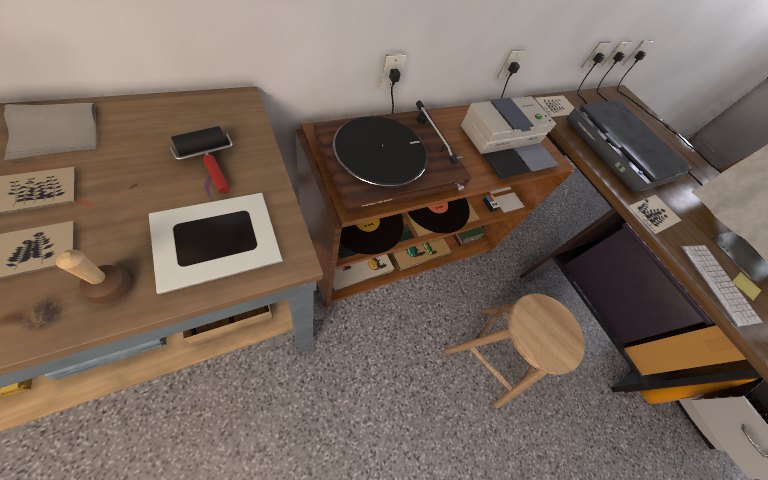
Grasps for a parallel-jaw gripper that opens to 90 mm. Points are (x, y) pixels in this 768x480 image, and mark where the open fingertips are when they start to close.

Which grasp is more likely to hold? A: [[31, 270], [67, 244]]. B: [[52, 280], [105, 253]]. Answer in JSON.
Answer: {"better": "B", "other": "misses"}

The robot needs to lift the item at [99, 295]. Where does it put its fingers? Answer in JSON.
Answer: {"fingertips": [[63, 280], [98, 254]]}

